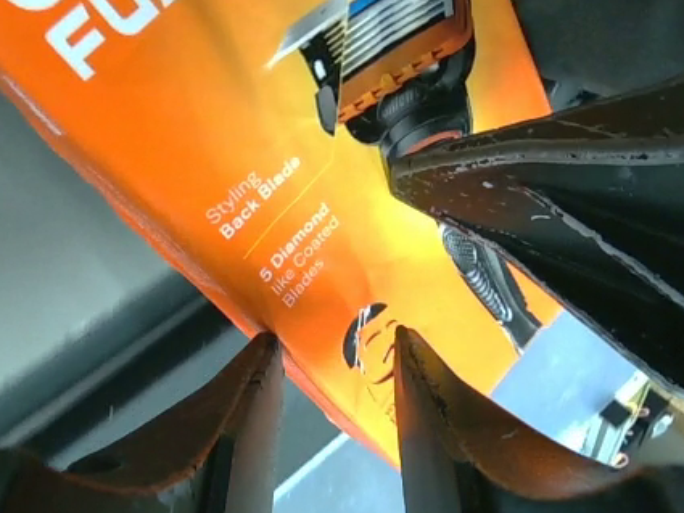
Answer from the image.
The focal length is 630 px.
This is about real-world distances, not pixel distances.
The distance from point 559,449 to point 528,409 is 0.391m.
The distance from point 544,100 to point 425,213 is 0.053m.
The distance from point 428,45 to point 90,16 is 0.073m.
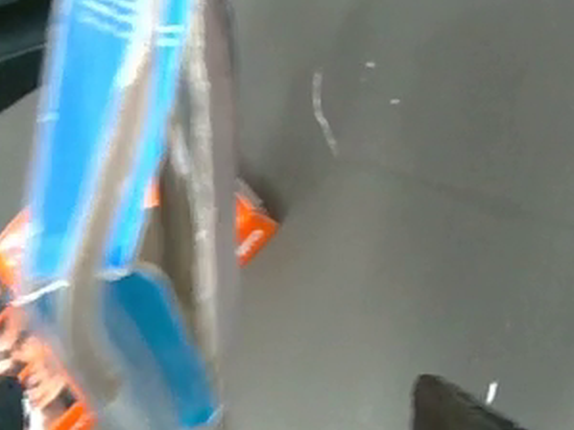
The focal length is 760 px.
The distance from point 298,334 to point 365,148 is 0.081m.
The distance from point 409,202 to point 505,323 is 0.060m.
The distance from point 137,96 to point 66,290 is 0.028m.
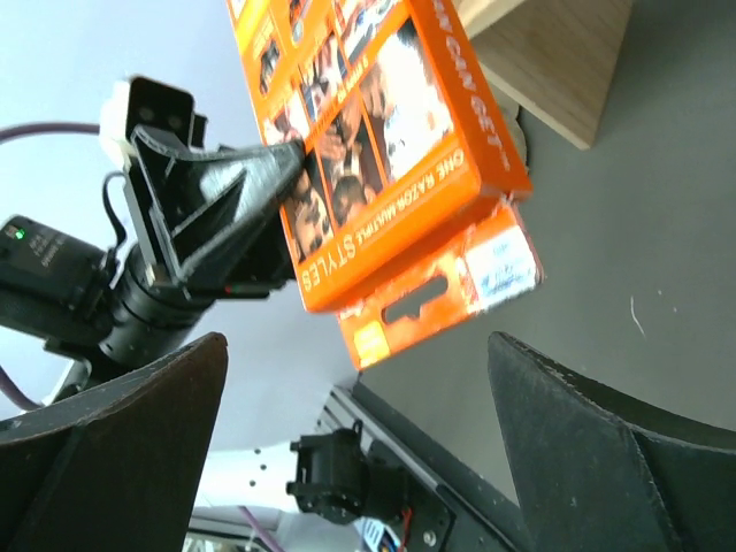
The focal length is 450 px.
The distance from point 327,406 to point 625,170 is 0.611m.
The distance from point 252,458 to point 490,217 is 0.454m.
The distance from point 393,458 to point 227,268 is 0.464m.
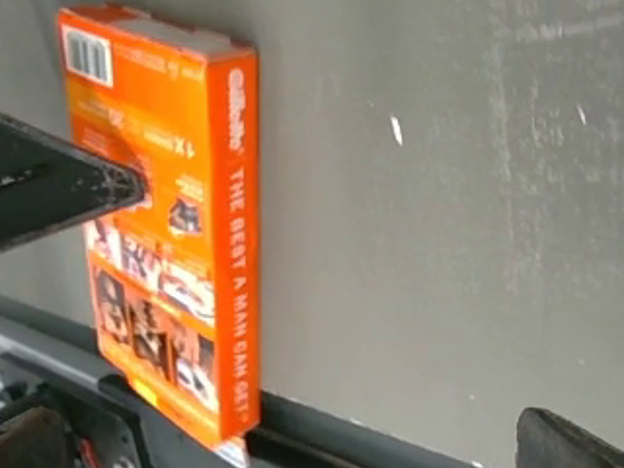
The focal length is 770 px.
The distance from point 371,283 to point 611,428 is 0.094m.
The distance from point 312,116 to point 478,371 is 0.103m.
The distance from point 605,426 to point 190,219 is 0.168m.
